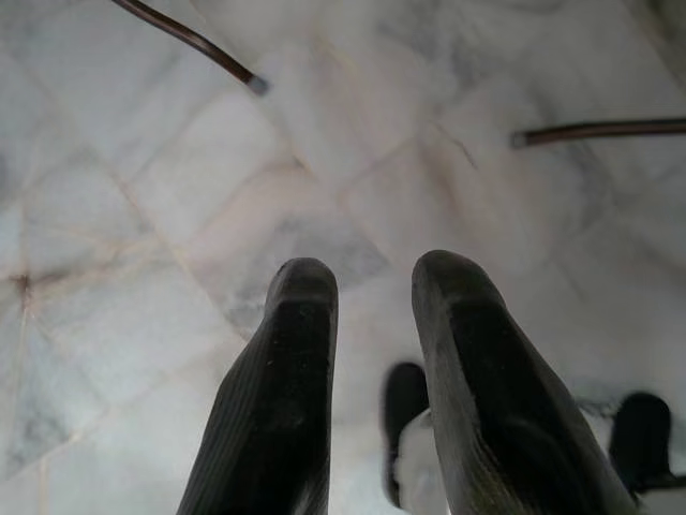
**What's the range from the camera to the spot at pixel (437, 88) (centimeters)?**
71.4 centimeters

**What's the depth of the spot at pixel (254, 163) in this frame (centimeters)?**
70.6 centimeters

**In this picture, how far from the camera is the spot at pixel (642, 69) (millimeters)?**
823 millimeters

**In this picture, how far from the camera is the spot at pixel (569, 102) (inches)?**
29.9 inches

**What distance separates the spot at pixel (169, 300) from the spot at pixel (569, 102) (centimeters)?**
75.8 centimeters

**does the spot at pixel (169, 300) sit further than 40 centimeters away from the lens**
yes

